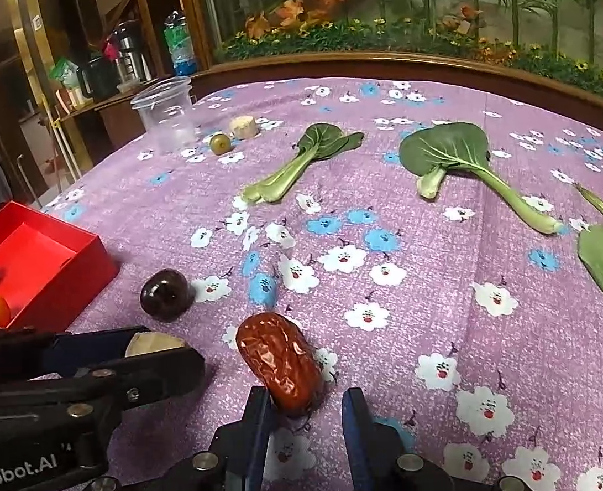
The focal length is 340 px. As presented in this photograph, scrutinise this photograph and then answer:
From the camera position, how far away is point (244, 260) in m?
0.205

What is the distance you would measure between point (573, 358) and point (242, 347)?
161 millimetres

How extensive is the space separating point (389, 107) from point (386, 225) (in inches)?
11.27

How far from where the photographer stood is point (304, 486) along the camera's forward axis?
10.0cm

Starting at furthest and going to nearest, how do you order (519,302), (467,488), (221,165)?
(221,165)
(519,302)
(467,488)

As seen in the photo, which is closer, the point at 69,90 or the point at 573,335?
the point at 573,335

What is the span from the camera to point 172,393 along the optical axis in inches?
4.57

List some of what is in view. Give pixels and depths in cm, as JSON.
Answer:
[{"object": "red date", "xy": [278, 361], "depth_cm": 12.0}, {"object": "dark plum", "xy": [164, 295], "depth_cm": 17.0}]

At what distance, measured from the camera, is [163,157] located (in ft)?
1.250

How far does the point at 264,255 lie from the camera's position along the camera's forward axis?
0.200 metres

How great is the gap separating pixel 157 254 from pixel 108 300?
1.93 inches

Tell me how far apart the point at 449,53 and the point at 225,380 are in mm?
1255

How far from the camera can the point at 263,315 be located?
0.452 ft

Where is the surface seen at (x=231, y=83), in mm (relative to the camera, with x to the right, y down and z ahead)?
(-287, -695, 1307)

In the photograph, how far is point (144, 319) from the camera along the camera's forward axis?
17.8cm

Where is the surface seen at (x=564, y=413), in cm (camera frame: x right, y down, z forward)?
(11.8, 6.7, 10.2)

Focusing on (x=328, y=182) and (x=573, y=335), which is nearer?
(x=573, y=335)

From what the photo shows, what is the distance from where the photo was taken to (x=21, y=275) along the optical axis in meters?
0.232
